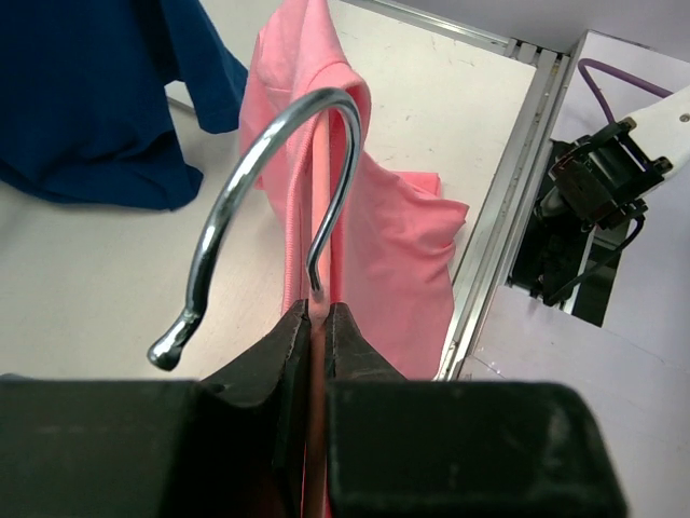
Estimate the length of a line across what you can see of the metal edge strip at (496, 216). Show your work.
Physical size ≈ 4.0 cm
Edge pixels: (480, 211), (511, 221)
Apparent size = √((511 − 480)² + (221 − 211)²) = 33 px
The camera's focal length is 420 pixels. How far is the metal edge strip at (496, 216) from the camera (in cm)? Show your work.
Depth = focal length × physical size / apparent size = 420 × 4.0 / 33 = 50.9 cm
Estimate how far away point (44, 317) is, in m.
0.477
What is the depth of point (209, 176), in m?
0.530
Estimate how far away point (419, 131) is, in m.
0.545
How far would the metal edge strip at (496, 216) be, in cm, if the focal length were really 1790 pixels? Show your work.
Depth = focal length × physical size / apparent size = 1790 × 4.0 / 33 = 217.0 cm
